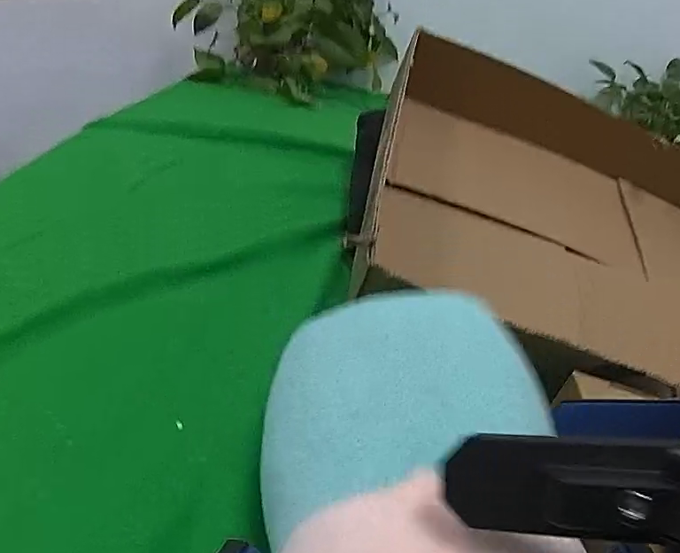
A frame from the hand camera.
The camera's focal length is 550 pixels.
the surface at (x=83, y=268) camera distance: 349 mm
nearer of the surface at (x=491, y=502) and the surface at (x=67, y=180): The surface at (x=491, y=502)
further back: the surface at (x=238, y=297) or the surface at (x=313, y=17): The surface at (x=313, y=17)
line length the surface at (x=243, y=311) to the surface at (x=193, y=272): 56 mm
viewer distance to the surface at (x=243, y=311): 348 mm
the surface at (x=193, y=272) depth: 376 mm
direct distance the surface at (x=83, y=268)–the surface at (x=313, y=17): 940 mm
